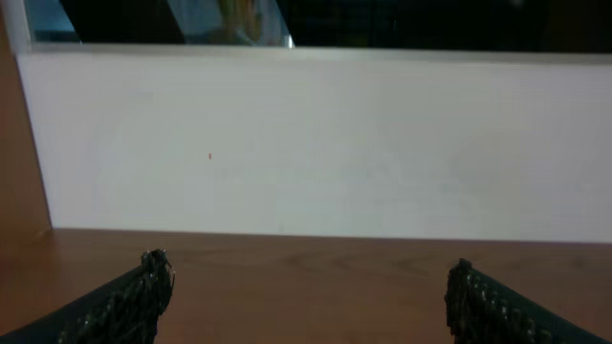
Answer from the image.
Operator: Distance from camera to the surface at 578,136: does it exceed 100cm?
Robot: No
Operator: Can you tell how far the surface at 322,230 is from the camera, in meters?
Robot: 0.658m
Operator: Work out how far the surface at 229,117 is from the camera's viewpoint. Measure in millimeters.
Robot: 598mm
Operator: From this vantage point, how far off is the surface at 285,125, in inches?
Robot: 23.7in
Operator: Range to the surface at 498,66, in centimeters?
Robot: 57.9cm
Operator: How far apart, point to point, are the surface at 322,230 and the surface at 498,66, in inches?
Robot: 18.4in
